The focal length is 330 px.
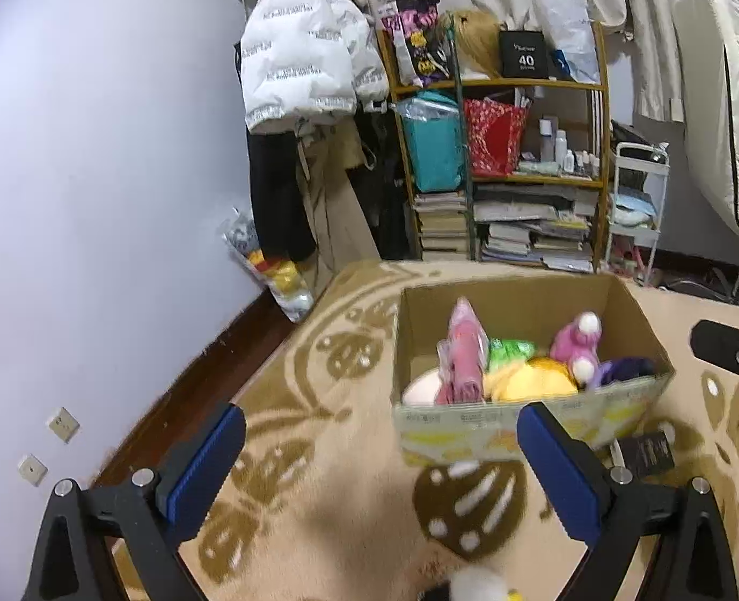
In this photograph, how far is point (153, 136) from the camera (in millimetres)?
800

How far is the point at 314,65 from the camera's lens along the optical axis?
2.175 ft

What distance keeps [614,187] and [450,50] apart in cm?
66.5

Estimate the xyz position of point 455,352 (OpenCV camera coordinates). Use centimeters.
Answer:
(6.7, 4.0, 24.9)

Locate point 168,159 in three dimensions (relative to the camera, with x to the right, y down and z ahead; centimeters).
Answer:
(-66.2, -46.4, 86.9)

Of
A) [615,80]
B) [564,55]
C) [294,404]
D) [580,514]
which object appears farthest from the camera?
[615,80]

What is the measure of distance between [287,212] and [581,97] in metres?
1.141

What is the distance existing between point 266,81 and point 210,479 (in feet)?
2.794

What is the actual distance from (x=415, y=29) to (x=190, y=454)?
1087mm

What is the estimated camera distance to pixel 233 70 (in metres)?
0.977

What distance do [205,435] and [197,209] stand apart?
1131mm

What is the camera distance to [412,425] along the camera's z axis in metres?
0.235

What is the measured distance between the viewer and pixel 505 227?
106.7cm

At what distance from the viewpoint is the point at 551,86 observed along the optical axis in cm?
73.6

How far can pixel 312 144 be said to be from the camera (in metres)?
0.948

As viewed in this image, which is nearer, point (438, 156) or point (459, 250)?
point (438, 156)

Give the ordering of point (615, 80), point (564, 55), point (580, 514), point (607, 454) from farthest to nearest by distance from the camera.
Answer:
1. point (615, 80)
2. point (564, 55)
3. point (607, 454)
4. point (580, 514)

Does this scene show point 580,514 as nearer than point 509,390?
Yes

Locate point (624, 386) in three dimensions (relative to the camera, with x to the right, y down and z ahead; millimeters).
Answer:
(190, 63, 187)

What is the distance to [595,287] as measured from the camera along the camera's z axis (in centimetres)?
29.7

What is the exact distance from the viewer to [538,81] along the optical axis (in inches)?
28.72

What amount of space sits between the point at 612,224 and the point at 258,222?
116.1cm

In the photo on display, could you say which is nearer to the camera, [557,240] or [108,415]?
[108,415]
